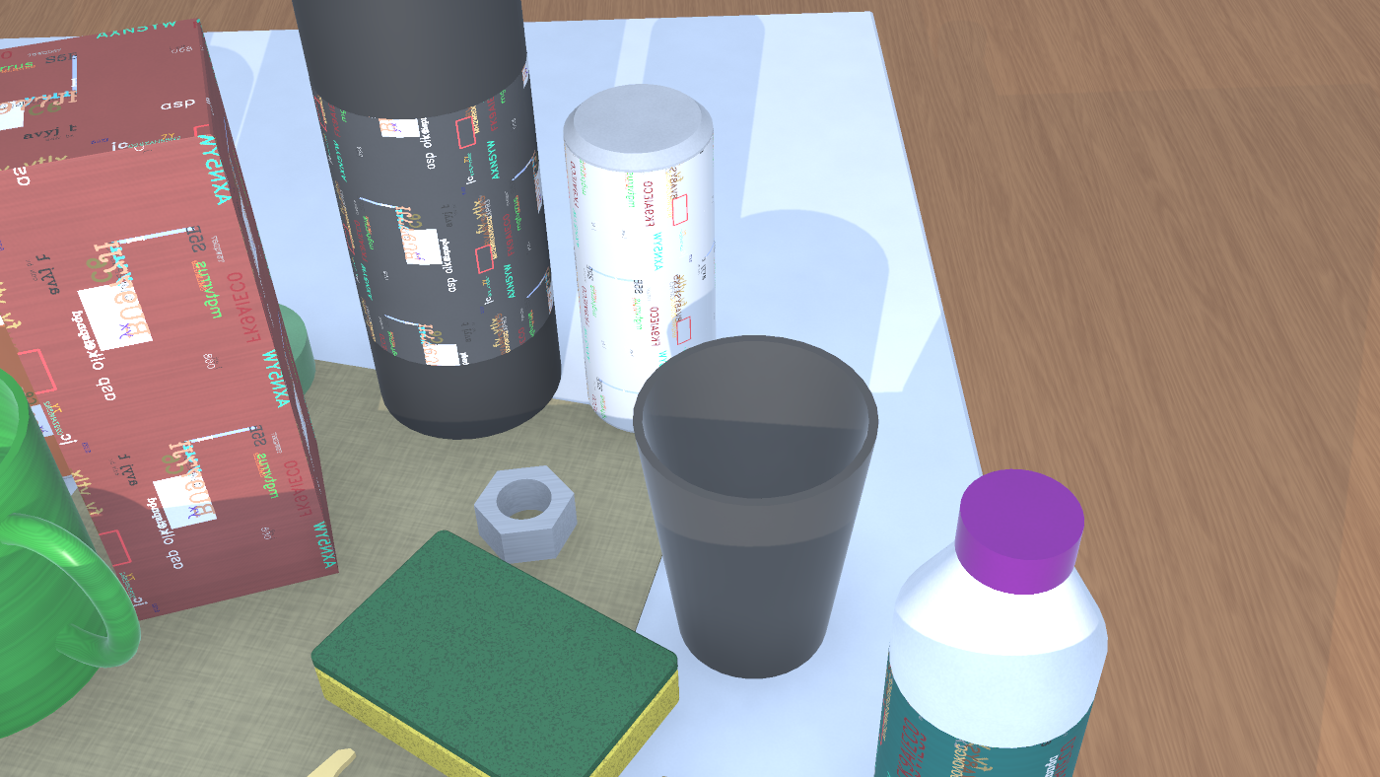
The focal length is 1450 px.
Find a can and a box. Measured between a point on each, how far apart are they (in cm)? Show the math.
Can: at (640, 236), depth ≈ 51.2 cm
Box: at (155, 318), depth ≈ 43.9 cm
Difference in the image plane ≈ 14.8 cm
Depth difference = 51.2 - 43.9 = 7.3 cm
Straight-line distance = √(difference in the image plane² + depth difference²) = √(14.8² + 7.3²) = 16.5 cm
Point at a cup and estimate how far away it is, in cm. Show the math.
Position in the image: (754, 446)
Edge pixels: (694, 655), (777, 336)
Span in pixels = √((777 - 694)² + (655 - 336)²) = 330 px
Physical span ≈ 11.4 cm
Depth = focal length · physical span / span in pixels = 1450 · 11.4 / 330 = 50.1 cm
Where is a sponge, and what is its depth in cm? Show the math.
Position in the image: (495, 671)
Edge pixels: (360, 606), (635, 754)
Span in pixels = √((635 - 360)² + (754 - 606)²) = 312 px
Physical span ≈ 10.6 cm
Depth = focal length · physical span / span in pixels = 1450 · 10.6 / 312 = 49.3 cm
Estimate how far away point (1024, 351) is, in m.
1.82
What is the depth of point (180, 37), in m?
0.45
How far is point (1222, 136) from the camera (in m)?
2.16
